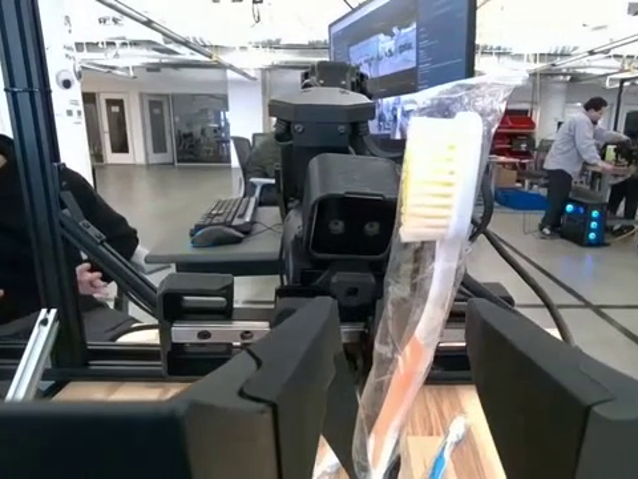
Not the pixel distance, the real one: how far is pixel [176, 44] from pixel [239, 52]?

0.72 m

How far back from the lens is pixel [17, 214]?

0.97 m

What's nearer the camera in this picture, pixel [233, 228] or pixel [504, 162]?

Pixel [233, 228]

Which sits in front relative to the camera, pixel [176, 44] or pixel [427, 406]?

Pixel [427, 406]

Measure how far pixel [427, 406] and pixel [17, 214] are from each other.

0.93 m

